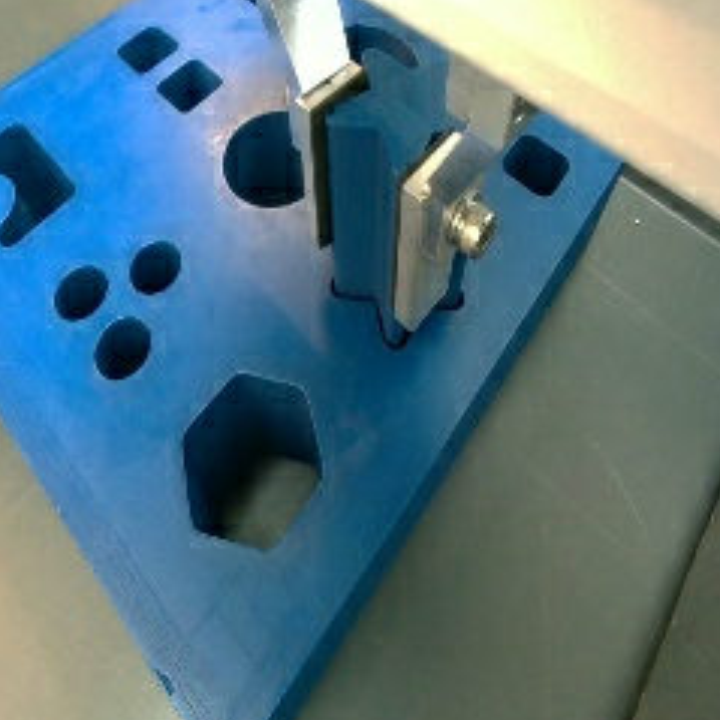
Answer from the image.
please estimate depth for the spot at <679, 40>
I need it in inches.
2.4
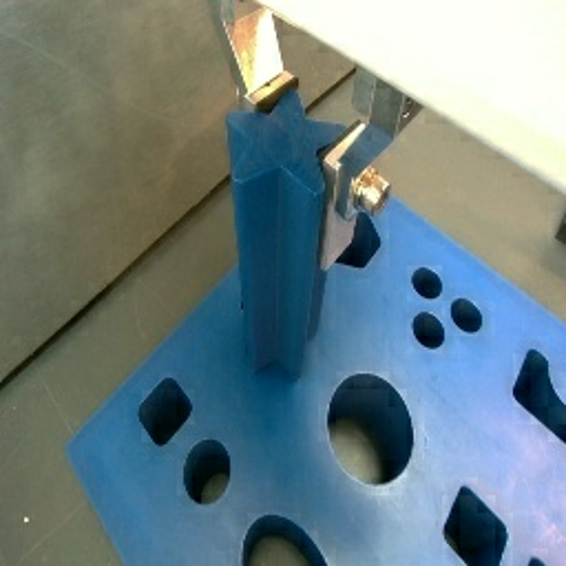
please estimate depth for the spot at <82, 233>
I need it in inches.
10.1
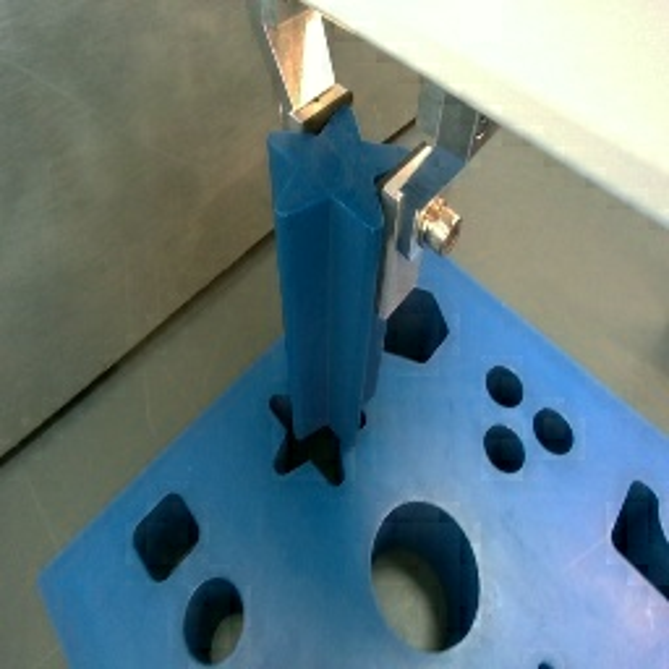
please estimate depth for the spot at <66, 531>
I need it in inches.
8.5
